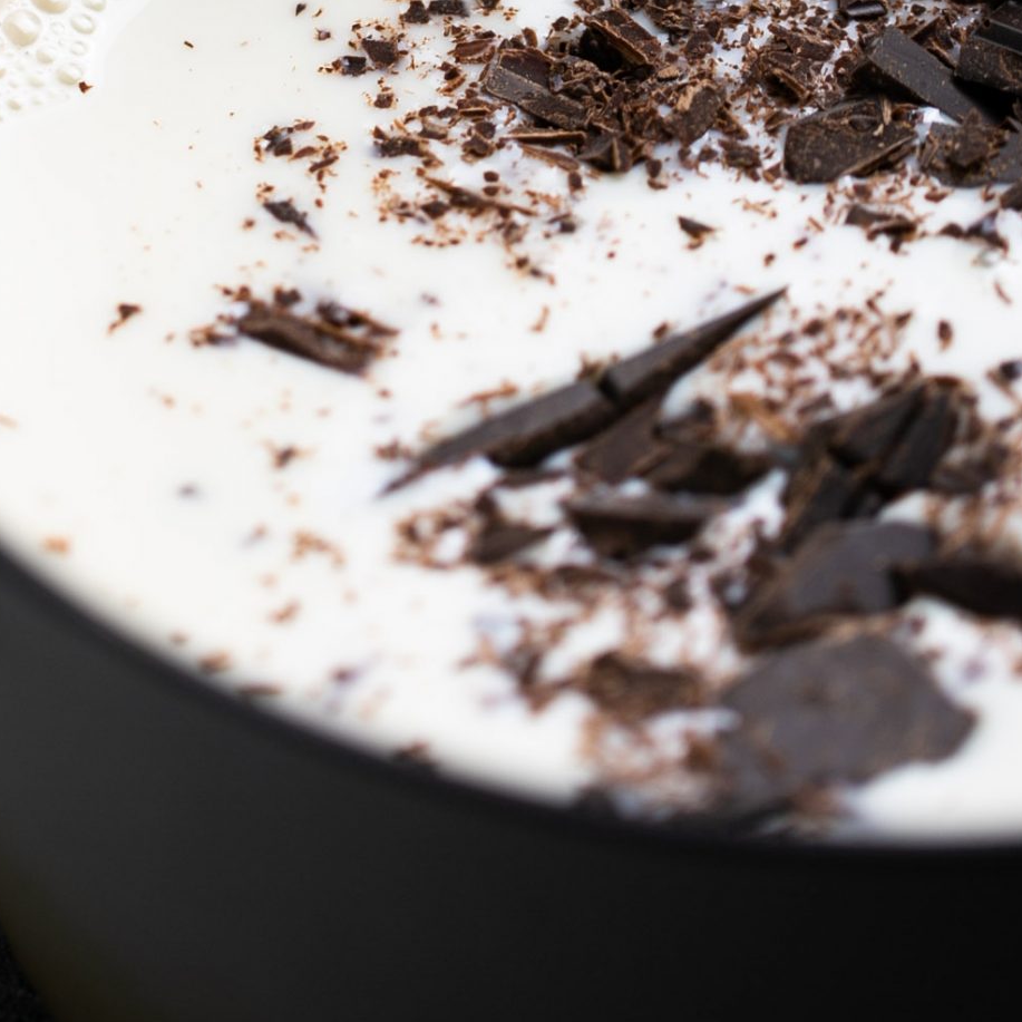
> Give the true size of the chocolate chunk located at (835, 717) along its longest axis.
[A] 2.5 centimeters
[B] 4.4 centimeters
A
